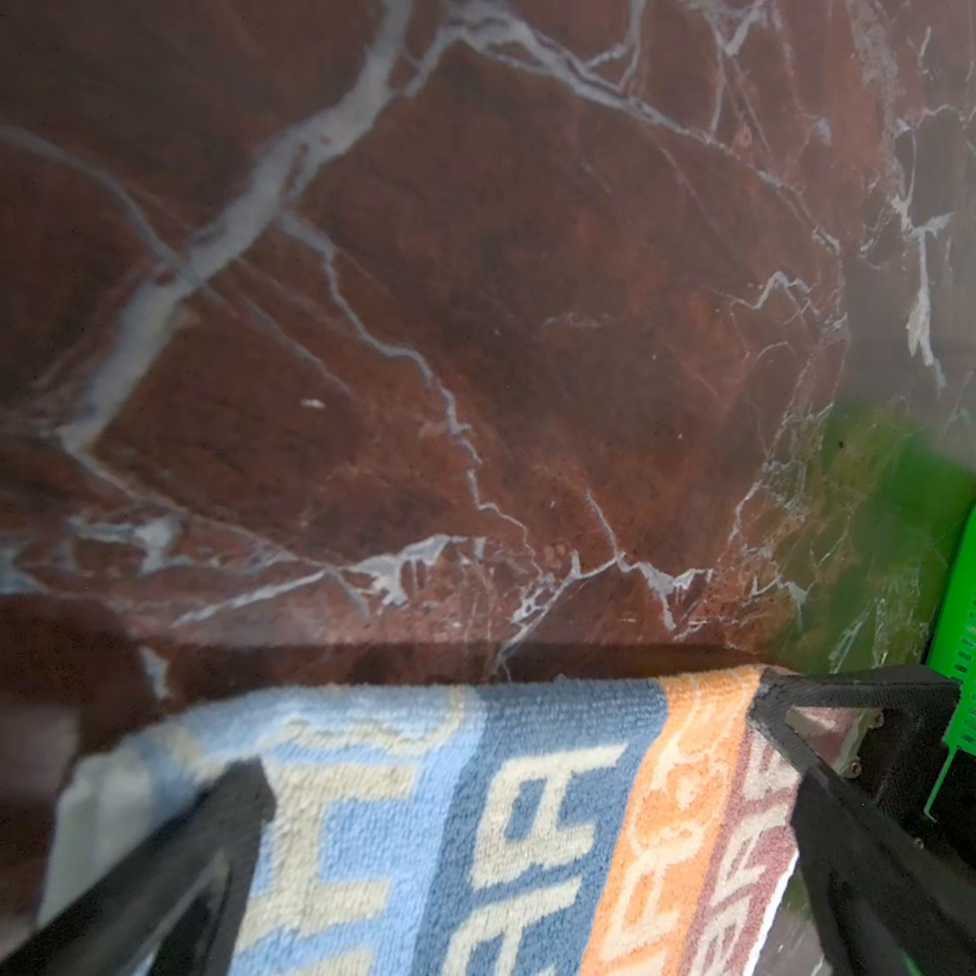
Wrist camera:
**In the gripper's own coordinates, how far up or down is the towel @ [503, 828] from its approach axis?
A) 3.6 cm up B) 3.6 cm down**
B) 3.6 cm down

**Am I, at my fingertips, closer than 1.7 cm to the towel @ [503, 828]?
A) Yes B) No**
B) No

